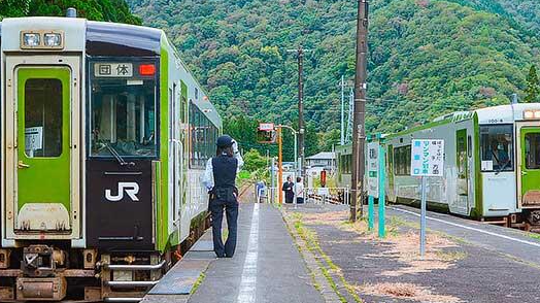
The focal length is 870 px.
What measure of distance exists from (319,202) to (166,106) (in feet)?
107

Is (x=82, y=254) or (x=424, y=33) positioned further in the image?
(x=424, y=33)

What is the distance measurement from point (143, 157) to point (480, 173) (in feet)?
45.7

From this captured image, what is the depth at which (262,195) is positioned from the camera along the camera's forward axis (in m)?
42.1

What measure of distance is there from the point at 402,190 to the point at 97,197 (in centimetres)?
2460

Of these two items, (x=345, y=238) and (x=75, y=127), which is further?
(x=345, y=238)

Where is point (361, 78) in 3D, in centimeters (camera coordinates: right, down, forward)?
(227, -181, 2181)

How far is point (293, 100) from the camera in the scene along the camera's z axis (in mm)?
69886

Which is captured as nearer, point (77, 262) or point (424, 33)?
point (77, 262)

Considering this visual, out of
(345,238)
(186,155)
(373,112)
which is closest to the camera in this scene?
(186,155)

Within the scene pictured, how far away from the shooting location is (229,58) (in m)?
73.6

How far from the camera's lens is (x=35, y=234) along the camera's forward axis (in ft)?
29.9

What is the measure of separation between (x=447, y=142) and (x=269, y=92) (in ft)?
158

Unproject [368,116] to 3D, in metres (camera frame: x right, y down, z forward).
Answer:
(7.52, -2.64, 67.06)

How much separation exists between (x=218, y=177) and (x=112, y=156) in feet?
9.81

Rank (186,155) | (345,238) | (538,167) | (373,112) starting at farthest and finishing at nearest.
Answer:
(373,112) > (538,167) > (345,238) > (186,155)

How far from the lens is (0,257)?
30.1 ft

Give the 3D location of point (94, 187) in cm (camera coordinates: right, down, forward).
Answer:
(-185, 37, 916)

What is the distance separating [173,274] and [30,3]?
17768mm

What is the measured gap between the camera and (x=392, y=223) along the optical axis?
2112cm

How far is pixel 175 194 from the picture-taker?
34.8 feet

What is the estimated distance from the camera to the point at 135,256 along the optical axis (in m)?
9.36

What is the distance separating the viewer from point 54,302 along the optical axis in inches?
366
